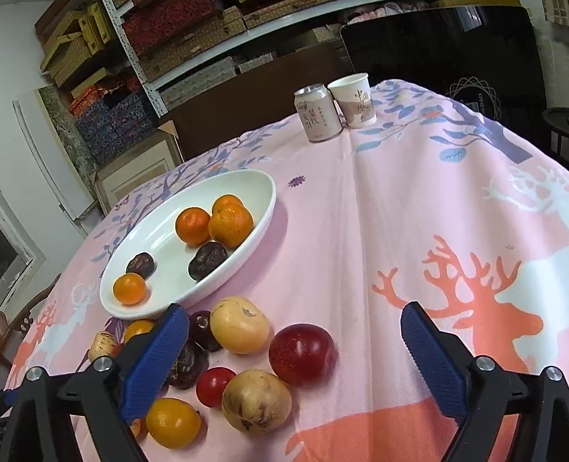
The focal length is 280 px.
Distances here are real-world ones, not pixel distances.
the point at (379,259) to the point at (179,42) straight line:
1.28 m.
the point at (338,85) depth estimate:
0.42 m.
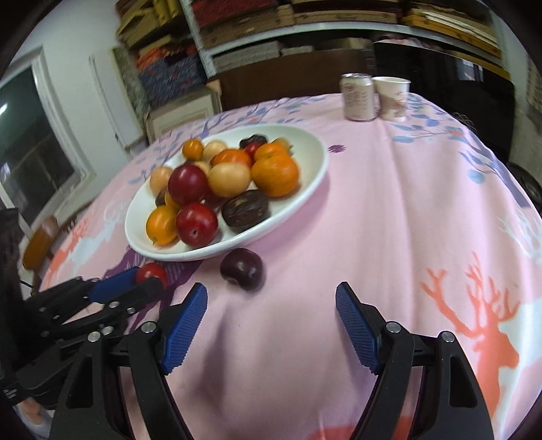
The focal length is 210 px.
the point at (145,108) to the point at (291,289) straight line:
1.73 m.
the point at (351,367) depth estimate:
0.10 m.
